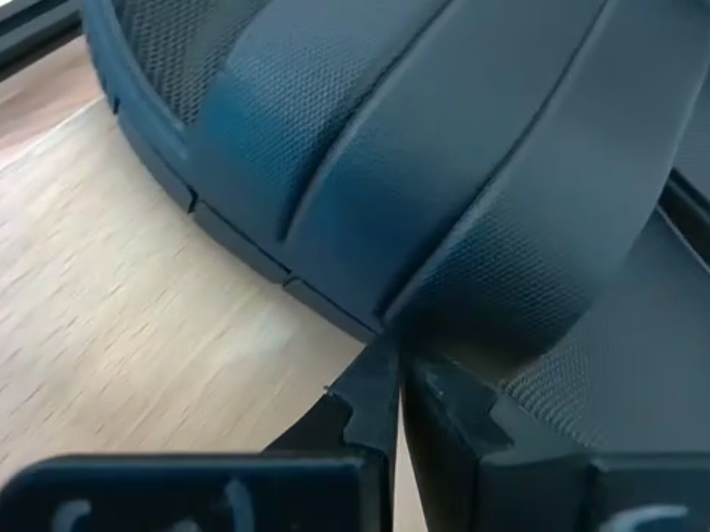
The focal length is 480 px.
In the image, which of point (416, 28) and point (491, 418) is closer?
point (491, 418)

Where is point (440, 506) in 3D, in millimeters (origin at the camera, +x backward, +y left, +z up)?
(-74, -13, -37)

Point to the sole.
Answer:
(333, 312)

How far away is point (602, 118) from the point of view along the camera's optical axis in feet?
0.339

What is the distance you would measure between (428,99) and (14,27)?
258mm

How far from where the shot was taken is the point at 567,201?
97mm

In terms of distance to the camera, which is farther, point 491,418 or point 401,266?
point 401,266

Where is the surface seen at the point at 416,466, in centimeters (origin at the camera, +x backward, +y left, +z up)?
(-8.8, -1.1, -3.7)

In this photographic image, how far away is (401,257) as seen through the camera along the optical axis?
3.95 inches

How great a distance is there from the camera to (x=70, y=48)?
0.850 feet

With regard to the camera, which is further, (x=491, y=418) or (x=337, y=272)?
(x=337, y=272)

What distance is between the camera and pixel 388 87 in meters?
0.096

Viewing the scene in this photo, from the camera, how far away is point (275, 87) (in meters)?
0.098

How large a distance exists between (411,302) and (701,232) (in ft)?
0.449

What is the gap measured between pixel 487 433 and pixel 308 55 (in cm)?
8.0

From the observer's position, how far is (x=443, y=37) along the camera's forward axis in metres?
0.100

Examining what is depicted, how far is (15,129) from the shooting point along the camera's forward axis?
0.241m
